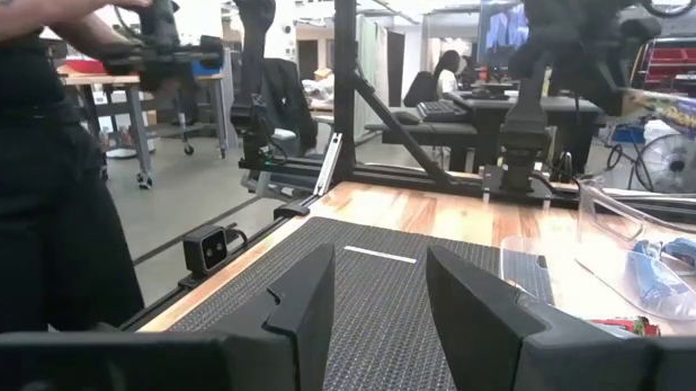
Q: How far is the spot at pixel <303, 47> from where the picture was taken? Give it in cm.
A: 412.0cm
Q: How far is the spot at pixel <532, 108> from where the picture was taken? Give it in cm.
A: 66.0cm
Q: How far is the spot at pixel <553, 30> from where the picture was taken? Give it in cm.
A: 40.9cm
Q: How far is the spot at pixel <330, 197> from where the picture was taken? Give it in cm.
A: 73.6cm
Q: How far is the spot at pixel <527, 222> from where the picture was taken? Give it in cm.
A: 62.9cm
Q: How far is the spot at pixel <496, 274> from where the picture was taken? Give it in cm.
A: 46.8cm
